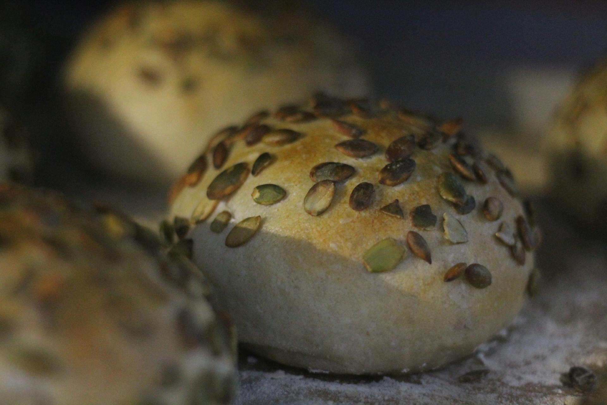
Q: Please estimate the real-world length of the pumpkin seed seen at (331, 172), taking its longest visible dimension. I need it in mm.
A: Approximately 13 millimeters
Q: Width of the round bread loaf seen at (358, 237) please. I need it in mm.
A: Approximately 102 millimeters
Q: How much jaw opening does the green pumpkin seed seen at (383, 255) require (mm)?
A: Approximately 8 millimeters
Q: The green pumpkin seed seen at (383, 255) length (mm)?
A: Approximately 11 millimeters
